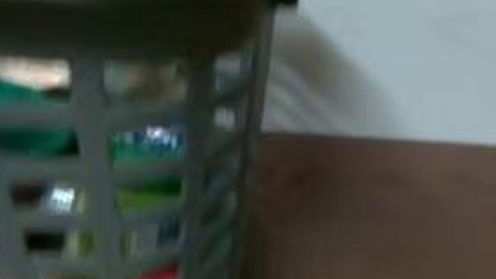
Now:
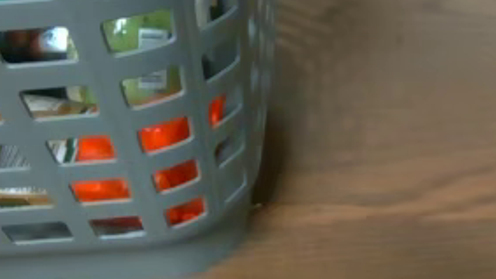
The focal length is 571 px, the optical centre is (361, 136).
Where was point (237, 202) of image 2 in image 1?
out of view
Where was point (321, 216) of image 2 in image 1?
out of view
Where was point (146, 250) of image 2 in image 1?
out of view
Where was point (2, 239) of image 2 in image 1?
out of view
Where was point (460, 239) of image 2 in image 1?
out of view
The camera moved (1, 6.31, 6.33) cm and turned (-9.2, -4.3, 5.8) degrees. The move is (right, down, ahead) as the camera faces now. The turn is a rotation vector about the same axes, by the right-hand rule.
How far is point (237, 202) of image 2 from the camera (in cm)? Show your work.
In image 1: out of view, so can't triangulate
Estimated depth ≈ 28.4 cm
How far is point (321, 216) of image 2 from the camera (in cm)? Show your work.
In image 1: out of view, so can't triangulate
Estimated depth ≈ 32.0 cm
